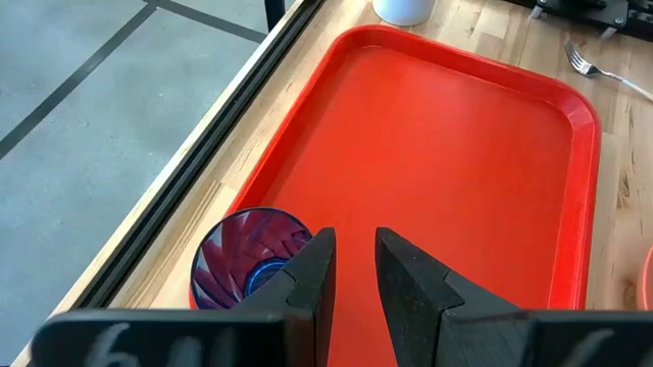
By my estimate, the surface at (287, 88) is 45.0cm from the camera.
By my estimate, the cup seen at (250, 256) is 25.7cm from the camera.
By my estimate, the surface at (252, 17) is 177.1cm from the camera.
By my estimate, the surface at (115, 46) is 166.1cm from the camera.
By my estimate, the surface at (140, 246) is 34.1cm from the camera.
By my estimate, the surface at (95, 243) is 120.8cm from the camera.
The distance from the camera to the surface at (372, 257) is 34.7cm.
Going straight from the surface at (548, 303) to the cup seen at (250, 256) covers 29.7cm.
